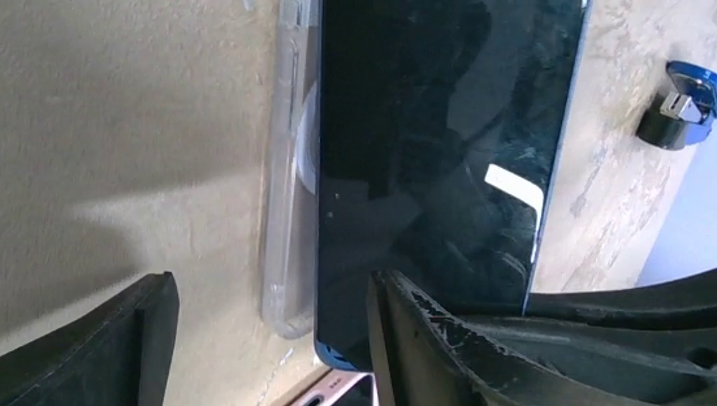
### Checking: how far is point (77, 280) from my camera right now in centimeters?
~13.6cm.

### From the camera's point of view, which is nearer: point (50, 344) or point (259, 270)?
Point (50, 344).

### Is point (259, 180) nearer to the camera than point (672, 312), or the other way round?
Point (259, 180).

